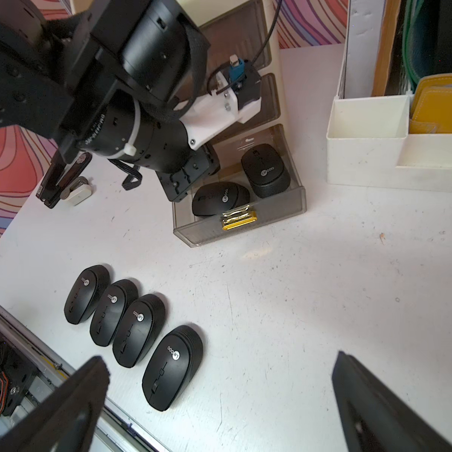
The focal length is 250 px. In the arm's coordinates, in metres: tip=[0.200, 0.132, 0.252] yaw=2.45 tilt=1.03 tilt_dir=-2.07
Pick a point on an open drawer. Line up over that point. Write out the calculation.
Open drawer: at (282, 212)
Going straight down, the gripper lands at: (290, 382)
Offset right in the picture ≈ 0.014 m, ignoring height (the point only appears left of the landing spot because of the viewpoint)
Offset up in the picture ≈ 0.204 m
Picture right, in the arm's axes = (cos(yaw), sin(yaw)) = (cos(2.45), sin(2.45)) = (-0.770, 0.638)
Picture up, in the arm's axes = (-sin(yaw), cos(yaw)) = (-0.638, -0.770)
Move = offset right × picture right + offset up × picture up = 0.014 × (-0.770, 0.638) + 0.204 × (-0.638, -0.770) = (-0.141, -0.148) m
Goal = tip + move = (0.200, 0.132) + (-0.141, -0.148) = (0.059, -0.016) m
Distance to move = √((-0.141)² + (-0.148)²) = 0.204 m
Already lined up (within 0.02 m)? 0.204 ≥ 0.02, so no
